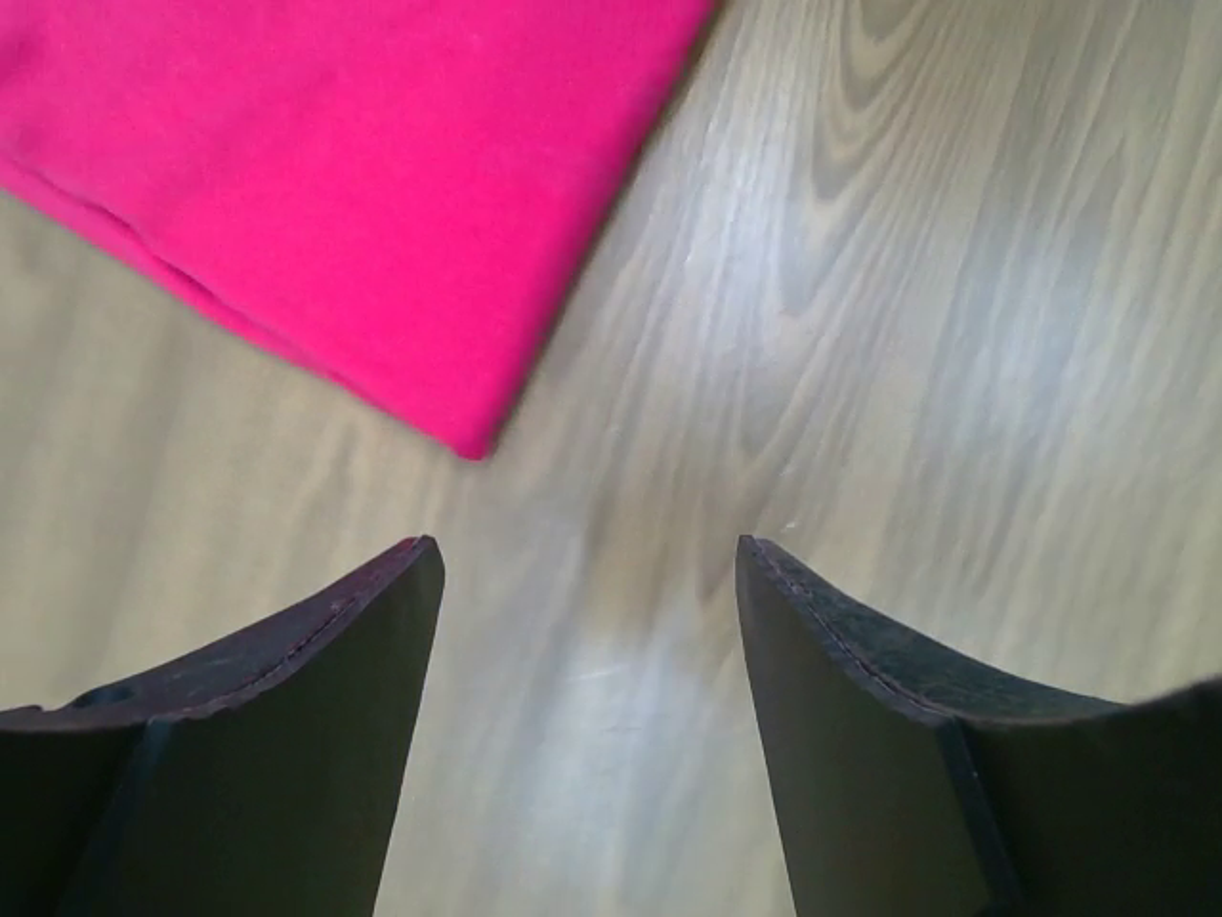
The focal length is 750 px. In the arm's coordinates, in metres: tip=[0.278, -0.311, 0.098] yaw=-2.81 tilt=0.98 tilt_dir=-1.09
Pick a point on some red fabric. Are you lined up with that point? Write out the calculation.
Red fabric: at (371, 182)
Spot straight below the gripper: (657, 542)
Error right in the picture ≈ -0.086 m
Error up in the picture ≈ 0.115 m
Picture right, in the arm's axes = (cos(yaw), sin(yaw)) = (cos(-2.81), sin(-2.81)) = (-0.946, -0.326)
Picture up, in the arm's axes = (-sin(yaw), cos(yaw)) = (0.326, -0.946)
Move = error right * picture right + error up * picture up = -0.086 * (-0.946, -0.326) + 0.115 * (0.326, -0.946) = (0.119, -0.081) m
New position = tip + move = (0.278, -0.311) + (0.119, -0.081) = (0.397, -0.392) m
Distance to move = sqrt(0.119^2 + (-0.081)^2) = 0.144 m
Lined up (within 0.02 m)? 0.144 >= 0.02, so no
